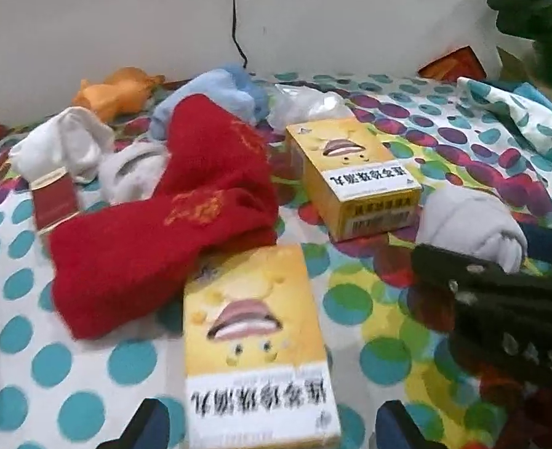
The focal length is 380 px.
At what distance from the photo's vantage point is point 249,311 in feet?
0.46

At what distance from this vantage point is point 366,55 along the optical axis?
0.39 m

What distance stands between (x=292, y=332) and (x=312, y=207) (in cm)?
11.0

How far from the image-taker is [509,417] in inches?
5.09

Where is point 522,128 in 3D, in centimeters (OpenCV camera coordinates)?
(23.0, -10.3, 29.8)

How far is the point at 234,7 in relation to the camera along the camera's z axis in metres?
0.34

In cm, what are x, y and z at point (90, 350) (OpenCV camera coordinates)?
(-9.0, 5.7, 15.9)

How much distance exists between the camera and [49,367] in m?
0.15

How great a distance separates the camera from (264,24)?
0.36 metres

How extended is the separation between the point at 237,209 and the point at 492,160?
0.24 metres

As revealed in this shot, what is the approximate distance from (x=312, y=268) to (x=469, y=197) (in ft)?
0.29

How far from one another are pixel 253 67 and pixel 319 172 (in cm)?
23.9

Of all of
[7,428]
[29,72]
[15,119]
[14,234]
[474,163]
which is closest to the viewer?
[7,428]

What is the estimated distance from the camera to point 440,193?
17.6 centimetres

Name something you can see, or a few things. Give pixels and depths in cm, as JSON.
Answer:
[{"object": "yellow medicine box", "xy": [260, 345], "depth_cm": 12.8}, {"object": "blue sock", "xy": [229, 93], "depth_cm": 26.4}, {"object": "polka-dot cloth", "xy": [44, 370], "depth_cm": 14.9}, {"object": "red sock", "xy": [180, 228], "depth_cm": 14.4}]

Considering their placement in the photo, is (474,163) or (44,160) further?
(474,163)

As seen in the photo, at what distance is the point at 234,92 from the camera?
268 mm

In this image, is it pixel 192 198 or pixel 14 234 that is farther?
pixel 14 234
